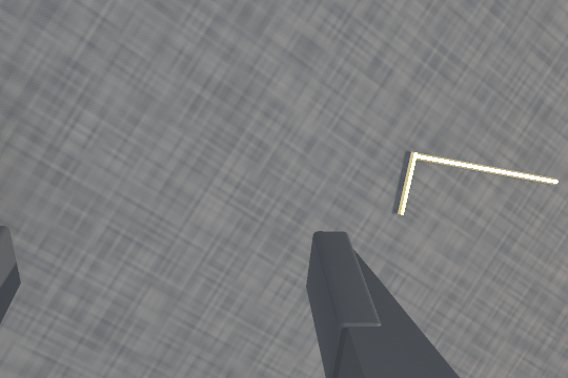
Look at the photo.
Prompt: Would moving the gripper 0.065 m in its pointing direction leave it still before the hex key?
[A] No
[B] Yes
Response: [B]

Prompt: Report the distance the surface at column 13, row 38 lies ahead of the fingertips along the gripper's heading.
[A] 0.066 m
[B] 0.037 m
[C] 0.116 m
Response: [C]

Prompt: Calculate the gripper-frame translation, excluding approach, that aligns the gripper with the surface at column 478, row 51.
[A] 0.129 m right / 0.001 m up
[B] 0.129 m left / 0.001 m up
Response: [A]

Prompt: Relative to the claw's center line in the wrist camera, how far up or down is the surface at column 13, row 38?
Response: 0.017 m up

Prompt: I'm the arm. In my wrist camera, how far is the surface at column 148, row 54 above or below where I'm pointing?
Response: 0.008 m up

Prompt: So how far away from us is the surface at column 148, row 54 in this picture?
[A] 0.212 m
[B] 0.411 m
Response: [A]

